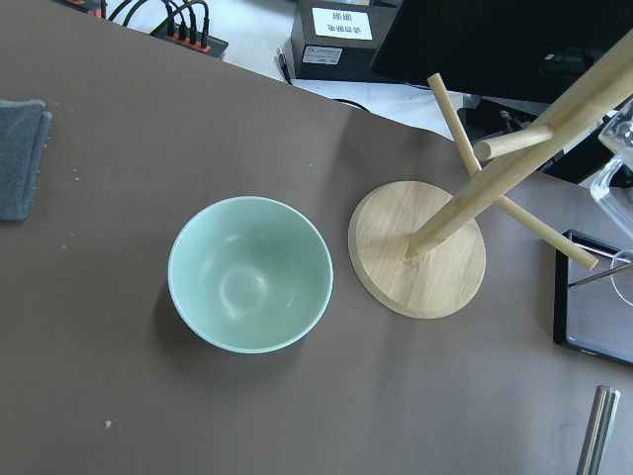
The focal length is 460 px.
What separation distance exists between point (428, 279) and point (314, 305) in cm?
13.6

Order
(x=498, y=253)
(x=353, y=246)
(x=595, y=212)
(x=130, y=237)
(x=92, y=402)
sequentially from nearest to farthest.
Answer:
(x=92, y=402)
(x=130, y=237)
(x=353, y=246)
(x=498, y=253)
(x=595, y=212)

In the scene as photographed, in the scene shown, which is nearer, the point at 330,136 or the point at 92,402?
the point at 92,402

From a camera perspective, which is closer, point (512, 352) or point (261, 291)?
point (261, 291)

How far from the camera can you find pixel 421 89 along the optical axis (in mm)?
706

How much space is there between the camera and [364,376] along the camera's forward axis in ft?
1.376

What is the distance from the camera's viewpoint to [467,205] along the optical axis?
367 millimetres

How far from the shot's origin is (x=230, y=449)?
373mm

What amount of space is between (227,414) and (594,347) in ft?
1.217

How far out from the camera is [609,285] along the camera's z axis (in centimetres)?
51.0

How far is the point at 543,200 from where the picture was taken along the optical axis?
0.542 meters

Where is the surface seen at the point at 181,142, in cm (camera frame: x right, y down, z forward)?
(-13.9, -9.6, 46.8)

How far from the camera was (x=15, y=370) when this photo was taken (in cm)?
36.1

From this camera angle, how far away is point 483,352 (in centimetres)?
45.4

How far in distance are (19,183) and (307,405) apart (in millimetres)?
317

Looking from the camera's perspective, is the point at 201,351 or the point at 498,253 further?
the point at 498,253

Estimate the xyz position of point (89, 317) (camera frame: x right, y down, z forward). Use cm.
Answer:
(-19.3, 6.9, 38.7)

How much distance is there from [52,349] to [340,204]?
292 millimetres

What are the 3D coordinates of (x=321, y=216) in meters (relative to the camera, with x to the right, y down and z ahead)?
(0.004, -0.020, 0.471)

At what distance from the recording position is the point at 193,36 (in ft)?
1.967

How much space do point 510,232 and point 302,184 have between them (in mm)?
242

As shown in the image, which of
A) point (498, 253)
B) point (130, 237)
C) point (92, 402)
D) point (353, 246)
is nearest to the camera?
point (92, 402)

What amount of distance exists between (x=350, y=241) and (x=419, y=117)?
313 mm
